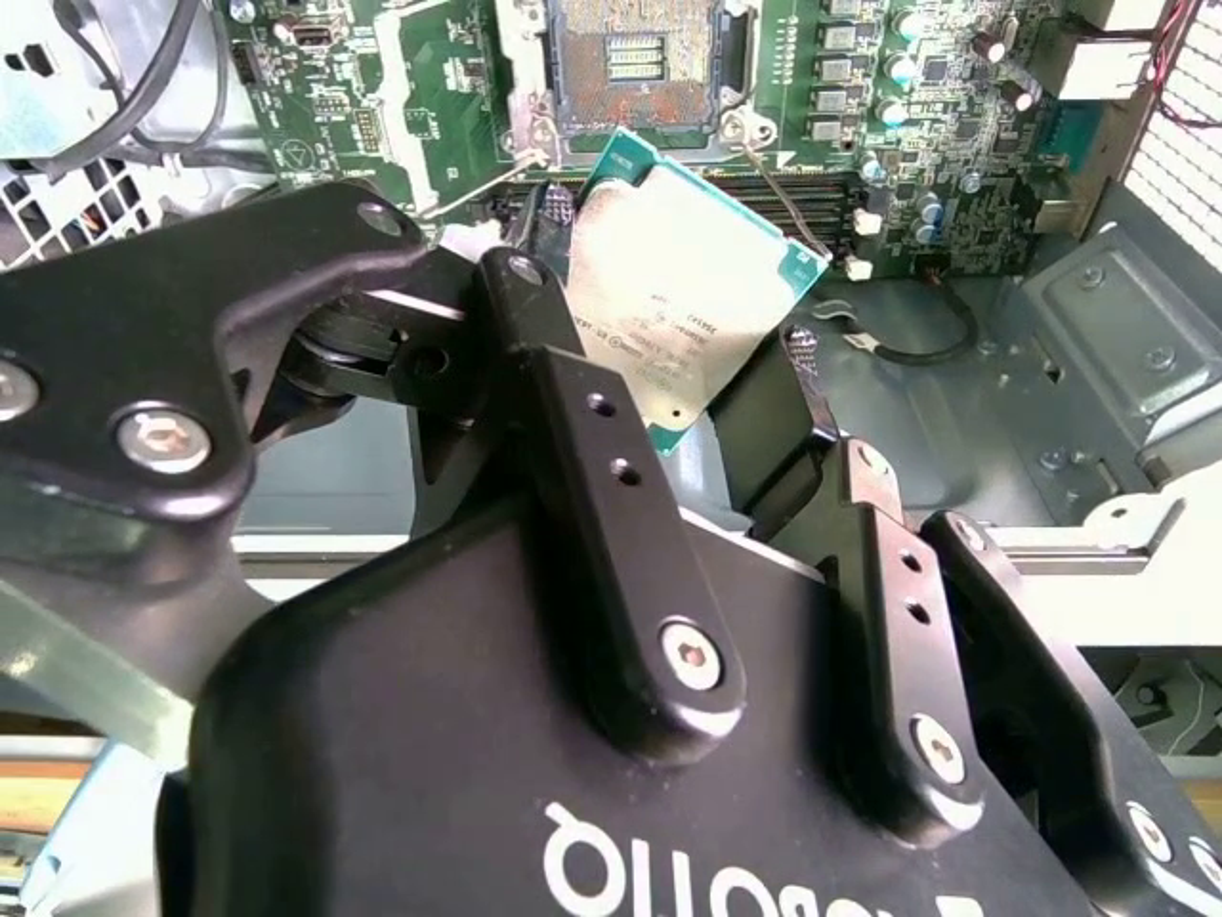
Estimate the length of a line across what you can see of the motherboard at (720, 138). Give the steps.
Physical size ≈ 30.5 cm
Endpoints: (266, 138), (1089, 138)
Size in the image = 1089 - 266 = 823 px
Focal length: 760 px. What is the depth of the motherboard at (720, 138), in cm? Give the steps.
Depth = focal length × physical size / size in the image = 760 × 30.5 / 823 = 28.2 cm
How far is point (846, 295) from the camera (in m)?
0.317
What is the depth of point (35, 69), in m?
0.195
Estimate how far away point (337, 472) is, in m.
0.246
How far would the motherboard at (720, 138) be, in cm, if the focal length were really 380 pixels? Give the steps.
Depth = focal length × physical size / size in the image = 380 × 30.5 / 823 = 14.1 cm
